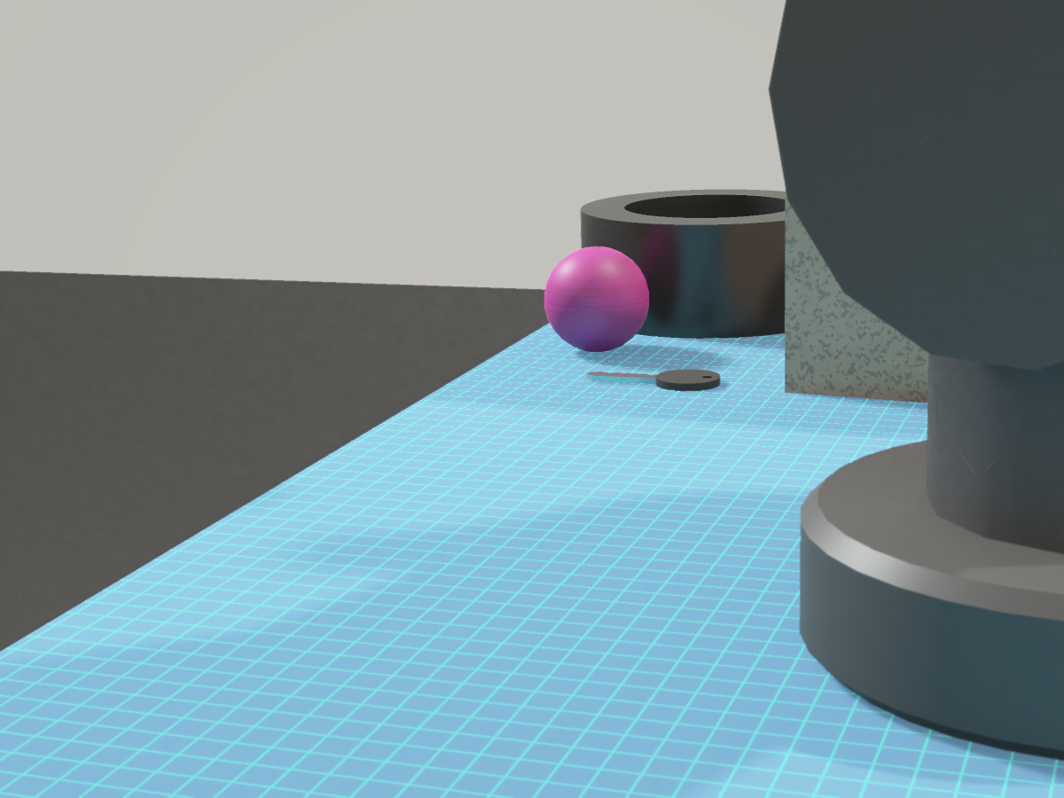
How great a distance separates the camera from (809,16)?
0.39m

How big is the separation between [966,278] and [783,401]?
0.30 metres

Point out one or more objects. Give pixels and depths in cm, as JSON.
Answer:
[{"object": "ball", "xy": [597, 299], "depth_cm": 73.8}, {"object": "key", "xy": [666, 379], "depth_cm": 69.8}]

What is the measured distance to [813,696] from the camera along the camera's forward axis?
16.10 inches

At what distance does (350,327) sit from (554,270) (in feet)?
14.63

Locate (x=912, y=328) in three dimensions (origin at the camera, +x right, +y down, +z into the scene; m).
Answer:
(0.078, -0.014, 0.384)

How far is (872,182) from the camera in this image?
1.258 ft

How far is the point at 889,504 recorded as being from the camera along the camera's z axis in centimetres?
42.7

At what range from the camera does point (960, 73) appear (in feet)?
1.20

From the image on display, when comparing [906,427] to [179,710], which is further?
[906,427]

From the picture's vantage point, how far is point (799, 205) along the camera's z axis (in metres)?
0.40

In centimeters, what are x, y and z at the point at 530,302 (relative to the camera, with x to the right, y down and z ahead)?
(-0.4, -28.2, 546.9)

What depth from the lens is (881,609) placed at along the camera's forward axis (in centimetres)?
39.0

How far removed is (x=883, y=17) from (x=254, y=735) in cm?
19.8

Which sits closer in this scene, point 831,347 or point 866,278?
point 866,278

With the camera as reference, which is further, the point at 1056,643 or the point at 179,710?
the point at 179,710

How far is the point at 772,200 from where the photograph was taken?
84.8 cm

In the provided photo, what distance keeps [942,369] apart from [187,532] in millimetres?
3060
